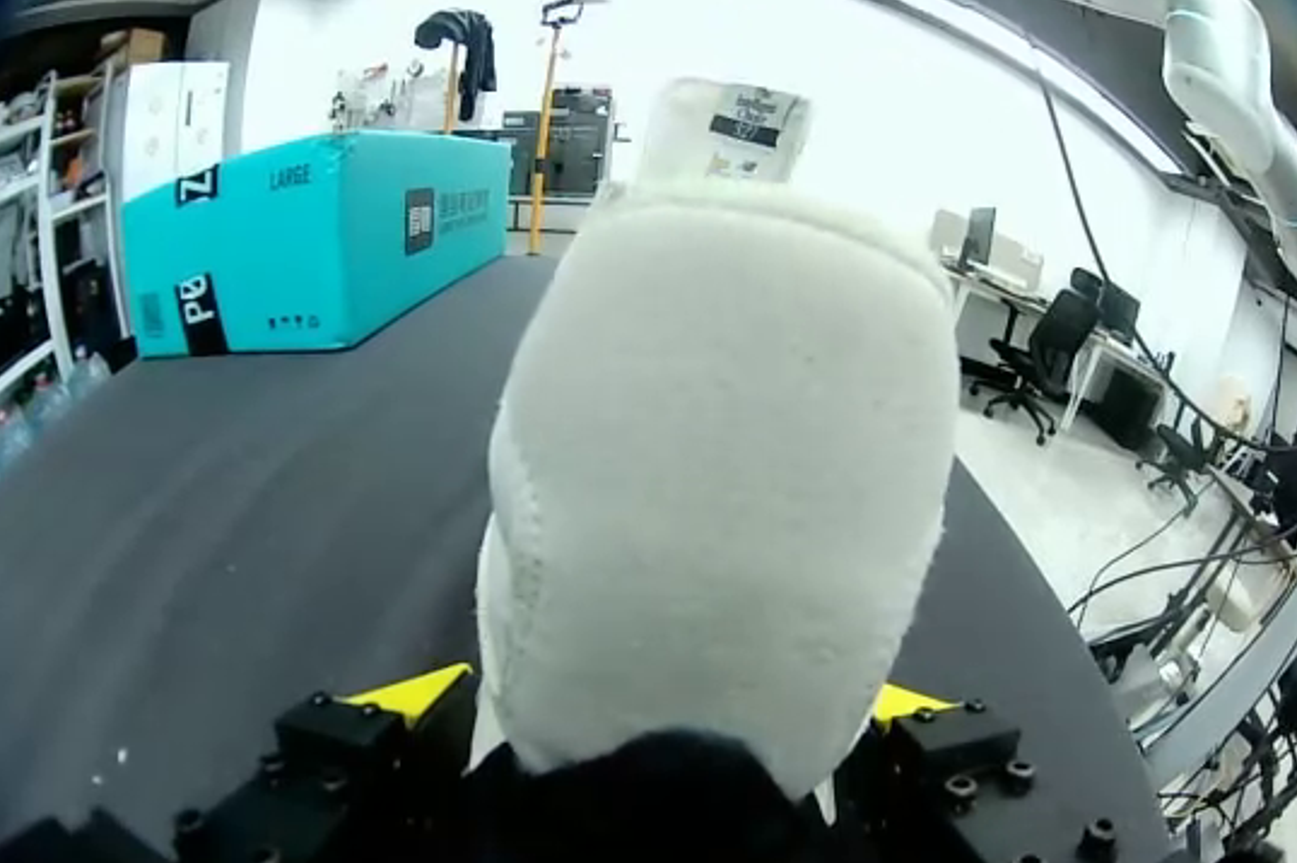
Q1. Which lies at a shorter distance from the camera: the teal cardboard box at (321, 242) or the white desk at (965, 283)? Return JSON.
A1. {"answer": "teal cardboard box"}

